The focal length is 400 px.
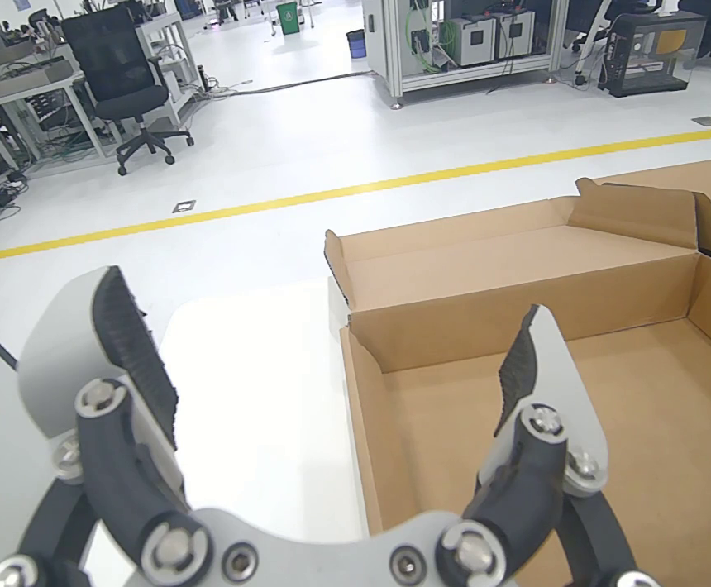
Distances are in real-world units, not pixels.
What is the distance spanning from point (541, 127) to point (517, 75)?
997 millimetres

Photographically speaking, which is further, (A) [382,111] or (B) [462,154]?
(A) [382,111]

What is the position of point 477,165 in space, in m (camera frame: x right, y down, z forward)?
(0.650, -0.681, 2.142)

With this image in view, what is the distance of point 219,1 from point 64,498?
300.53 inches

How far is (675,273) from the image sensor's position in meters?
0.35

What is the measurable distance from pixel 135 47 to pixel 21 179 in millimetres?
1531

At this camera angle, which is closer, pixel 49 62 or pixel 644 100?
pixel 644 100

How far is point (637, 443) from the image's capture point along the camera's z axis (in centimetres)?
29.3

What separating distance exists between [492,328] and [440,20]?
333.2 centimetres

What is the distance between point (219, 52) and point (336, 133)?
3.69 meters

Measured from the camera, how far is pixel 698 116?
88.93 inches

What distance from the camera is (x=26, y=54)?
3139mm

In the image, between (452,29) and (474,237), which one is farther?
(452,29)

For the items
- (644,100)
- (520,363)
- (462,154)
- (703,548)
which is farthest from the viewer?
(644,100)

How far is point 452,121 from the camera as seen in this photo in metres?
2.61

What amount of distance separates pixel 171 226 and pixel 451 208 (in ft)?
4.82

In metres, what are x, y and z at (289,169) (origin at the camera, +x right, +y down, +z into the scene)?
(-0.410, -0.780, 2.437)

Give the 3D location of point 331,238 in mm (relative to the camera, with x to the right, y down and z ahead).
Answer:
(-32, -72, 516)

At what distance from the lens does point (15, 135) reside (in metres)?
3.26

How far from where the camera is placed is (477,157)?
2.21 m

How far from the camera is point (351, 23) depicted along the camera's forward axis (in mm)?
4886

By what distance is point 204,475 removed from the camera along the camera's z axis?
1.060 feet

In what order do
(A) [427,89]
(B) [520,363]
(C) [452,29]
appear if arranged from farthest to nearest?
(A) [427,89] → (C) [452,29] → (B) [520,363]
